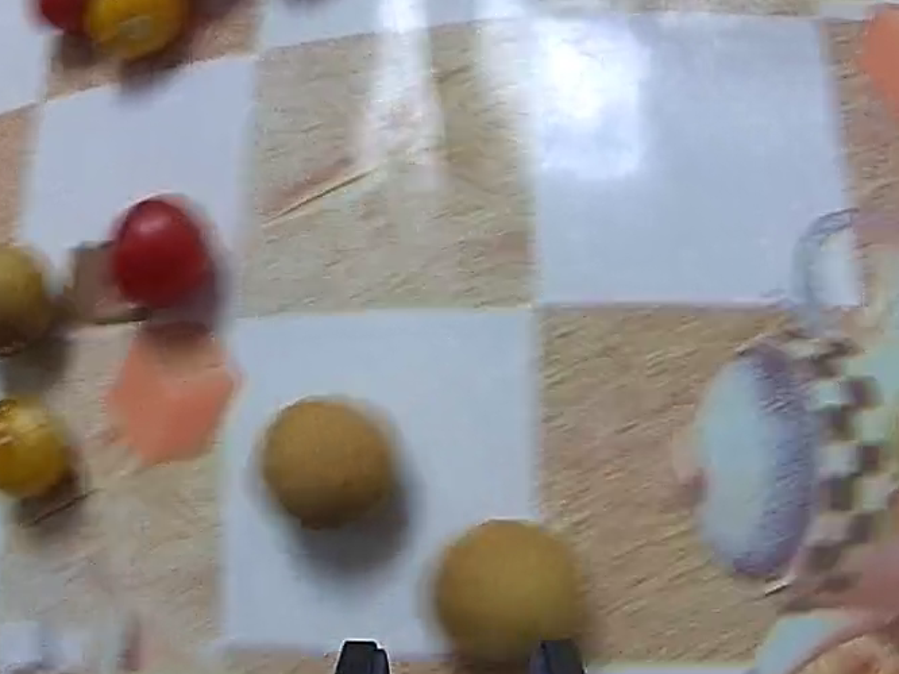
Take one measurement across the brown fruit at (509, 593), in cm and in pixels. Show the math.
Physical size ≈ 2.7 cm
Edge pixels: (438, 631), (578, 557)
Apparent size = √((578 − 438)² + (631 − 557)²) = 158 px
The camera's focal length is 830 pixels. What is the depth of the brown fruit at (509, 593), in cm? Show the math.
Depth = focal length × physical size / apparent size = 830 × 2.7 / 158 = 14.2 cm
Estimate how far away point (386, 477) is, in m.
0.14
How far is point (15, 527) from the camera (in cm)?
17.6
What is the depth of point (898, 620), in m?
0.14
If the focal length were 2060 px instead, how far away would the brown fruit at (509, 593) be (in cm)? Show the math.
Depth = focal length × physical size / apparent size = 2060 × 2.7 / 158 = 35.2 cm
